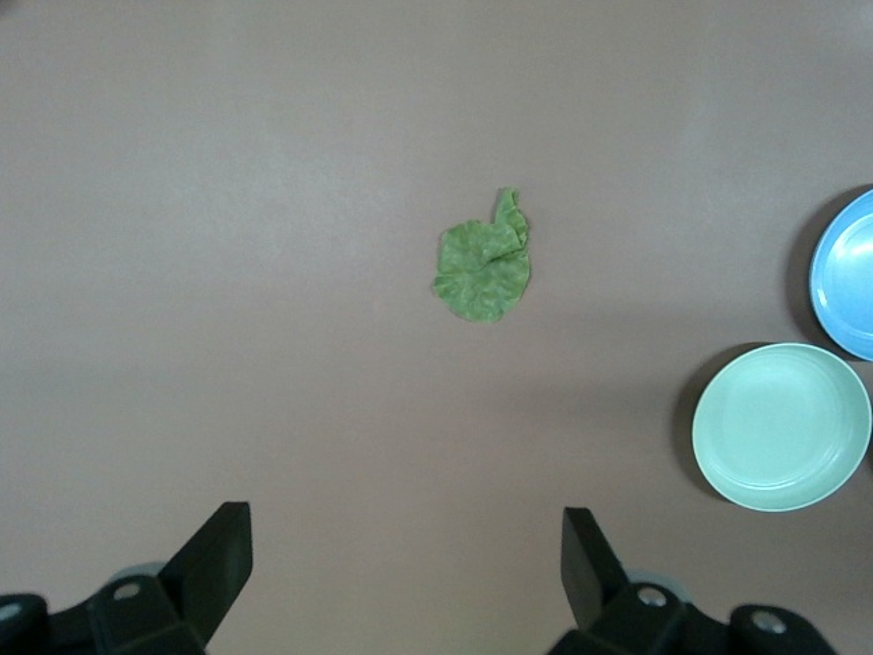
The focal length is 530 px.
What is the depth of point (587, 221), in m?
0.595
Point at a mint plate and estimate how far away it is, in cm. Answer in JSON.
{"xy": [780, 427], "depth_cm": 61.4}
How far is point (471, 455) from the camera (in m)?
0.638
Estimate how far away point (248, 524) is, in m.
0.154
